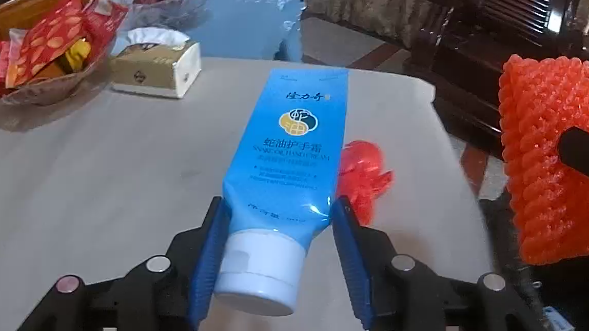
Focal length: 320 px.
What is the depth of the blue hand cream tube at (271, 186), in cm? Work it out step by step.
True span ≈ 4.5 cm
Edge pixels: (223, 179), (334, 197)
Span in pixels = sqrt((334 - 223)^2 + (197 - 179)^2) = 112 px
Depth = focal length * true span / span in pixels = 320 * 4.5 / 112 = 12.9 cm
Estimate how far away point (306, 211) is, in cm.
11.2
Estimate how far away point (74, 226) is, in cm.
24.7
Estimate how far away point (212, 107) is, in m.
0.412
